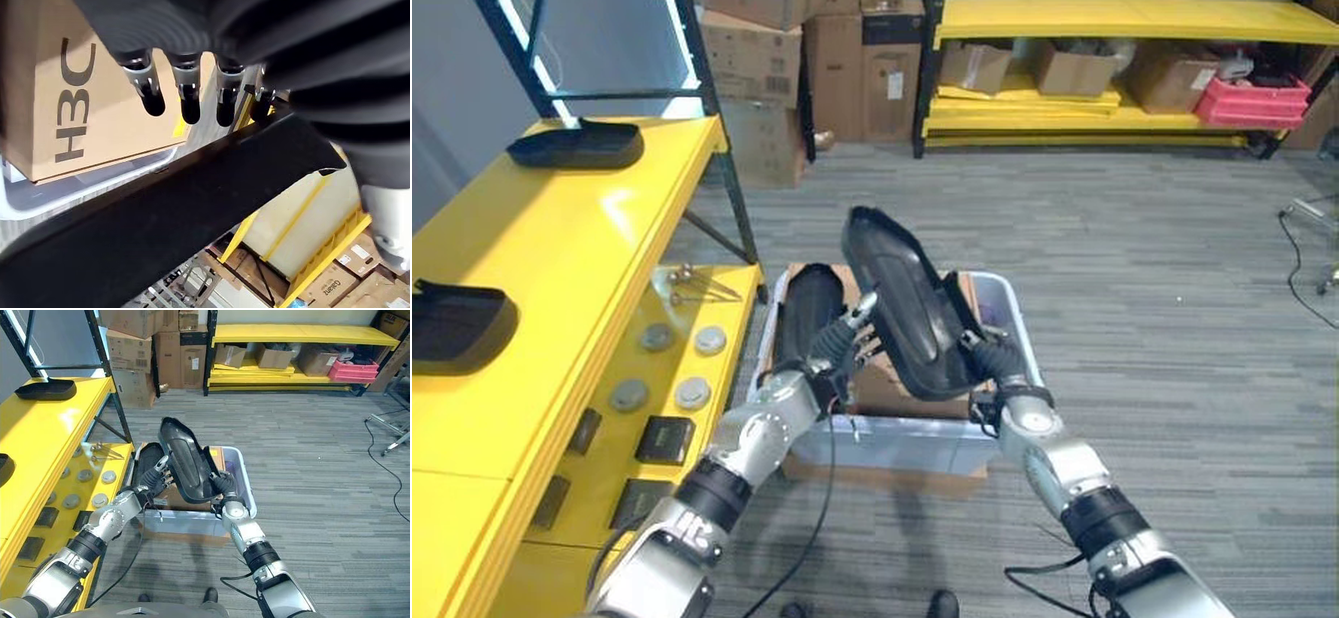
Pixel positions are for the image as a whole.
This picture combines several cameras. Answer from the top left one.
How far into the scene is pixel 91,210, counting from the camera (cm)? 13.0 centimetres or so.
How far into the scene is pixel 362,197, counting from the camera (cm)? 12.3 centimetres or so.
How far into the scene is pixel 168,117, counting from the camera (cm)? 44.8 centimetres or so.
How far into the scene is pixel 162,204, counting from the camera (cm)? 13.6 centimetres or so.
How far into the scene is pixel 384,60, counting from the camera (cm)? 6.3 centimetres or so.
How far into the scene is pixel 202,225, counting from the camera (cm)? 13.6 centimetres or so.
